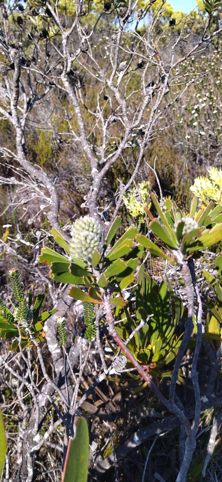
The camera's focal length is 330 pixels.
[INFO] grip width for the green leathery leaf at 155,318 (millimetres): 23
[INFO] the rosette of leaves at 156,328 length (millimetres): 191
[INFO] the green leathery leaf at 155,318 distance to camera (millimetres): 548
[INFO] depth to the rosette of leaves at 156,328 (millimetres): 560
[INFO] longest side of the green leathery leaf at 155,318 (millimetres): 89
